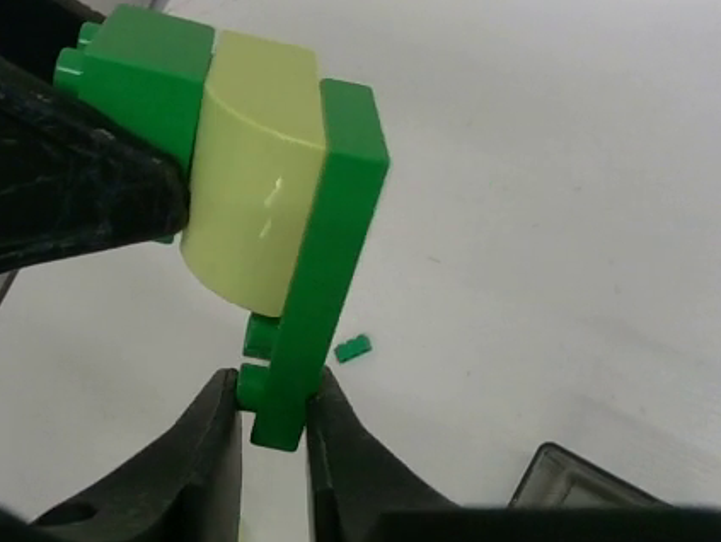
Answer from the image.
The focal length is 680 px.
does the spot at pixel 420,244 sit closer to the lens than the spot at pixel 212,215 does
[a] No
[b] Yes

[a]

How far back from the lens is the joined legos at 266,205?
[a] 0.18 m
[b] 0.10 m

[b]

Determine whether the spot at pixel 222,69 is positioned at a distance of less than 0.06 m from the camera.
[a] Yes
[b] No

[b]

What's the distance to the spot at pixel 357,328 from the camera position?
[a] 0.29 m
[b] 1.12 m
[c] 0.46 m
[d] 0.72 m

[c]

